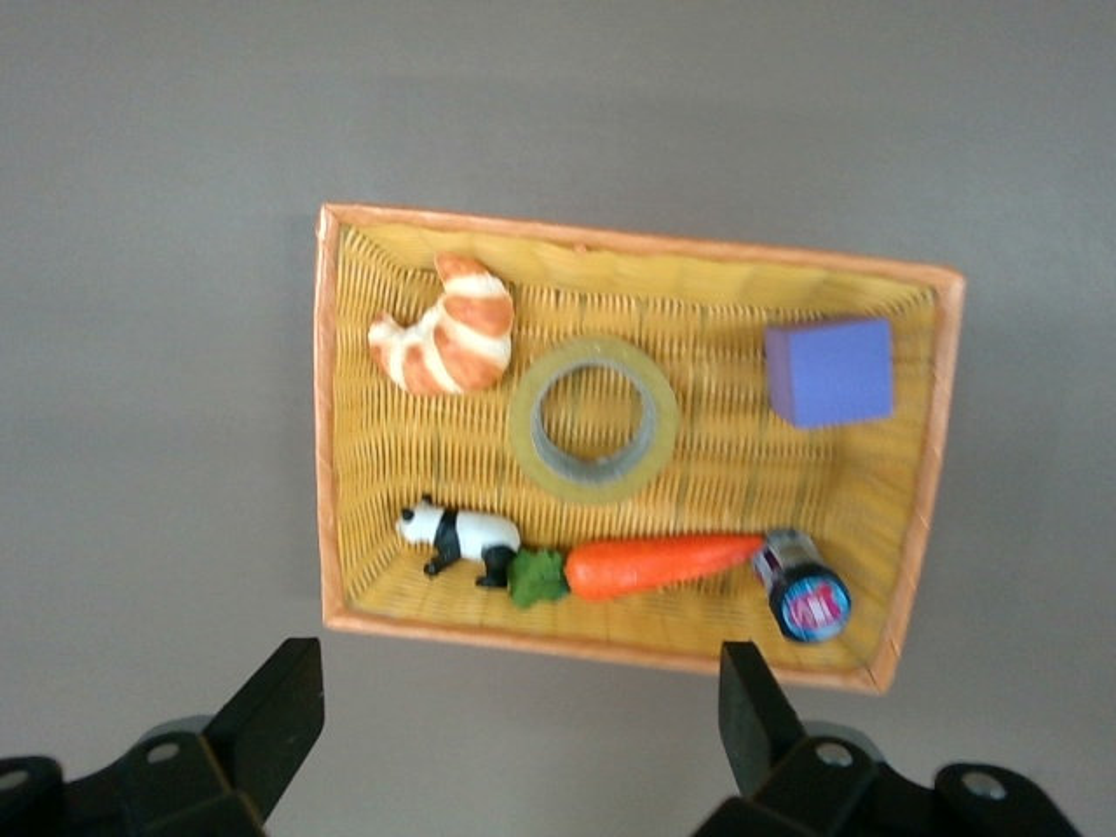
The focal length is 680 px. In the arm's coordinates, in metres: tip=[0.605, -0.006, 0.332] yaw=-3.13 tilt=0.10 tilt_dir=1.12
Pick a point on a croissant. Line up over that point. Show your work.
Croissant: pixel (455, 353)
Going straight down, the gripper lands at: (569, 430)
Offset right in the picture ≈ -0.070 m
Offset up in the picture ≈ 0.062 m
Picture right, in the arm's axes = (cos(yaw), sin(yaw)) = (cos(-3.13), sin(-3.13)) = (-1.000, -0.012)
Picture up, in the arm's axes = (-sin(yaw), cos(yaw)) = (0.012, -1.000)
Move = offset right × picture right + offset up × picture up = -0.070 × (-1.000, -0.012) + 0.062 × (0.012, -1.000) = (0.071, -0.061) m
New position = tip + move = (0.605, -0.006) + (0.071, -0.061) = (0.676, -0.067) m
Distance to move = √(0.071² + (-0.061)²) = 0.094 m
Lined up already (within 0.02 m)? 0.094 ≥ 0.02, so no
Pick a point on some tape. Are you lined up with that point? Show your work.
Tape: pixel (611, 478)
Going straight down, the gripper lands at: (569, 430)
Offset right in the picture ≈ 0.029 m
Offset up in the picture ≈ -0.025 m
Picture right, in the arm's axes = (cos(yaw), sin(yaw)) = (cos(-3.13), sin(-3.13)) = (-1.000, -0.012)
Picture up, in the arm's axes = (-sin(yaw), cos(yaw)) = (0.012, -1.000)
Move = offset right × picture right + offset up × picture up = 0.029 × (-1.000, -0.012) + (-0.025) × (0.012, -1.000) = (-0.029, 0.025) m
New position = tip + move = (0.605, -0.006) + (-0.029, 0.025) = (0.576, 0.019) m
Distance to move = √((-0.029)² + 0.025²) = 0.038 m
Lined up (within 0.02 m)? 0.038 ≥ 0.02, so no
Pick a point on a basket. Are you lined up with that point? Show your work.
Basket: pixel (694, 304)
Going straight down, the gripper lands at: (569, 430)
Offset right in the picture ≈ 0.089 m
Offset up in the picture ≈ 0.089 m
Picture right, in the arm's axes = (cos(yaw), sin(yaw)) = (cos(-3.13), sin(-3.13)) = (-1.000, -0.012)
Picture up, in the arm's axes = (-sin(yaw), cos(yaw)) = (0.012, -1.000)
Move = offset right × picture right + offset up × picture up = 0.089 × (-1.000, -0.012) + 0.089 × (0.012, -1.000) = (-0.088, -0.090) m
New position = tip + move = (0.605, -0.006) + (-0.088, -0.090) = (0.517, -0.096) m
Distance to move = √((-0.088)² + (-0.090)²) = 0.126 m
Lined up (within 0.02 m)? 0.126 ≥ 0.02, so no
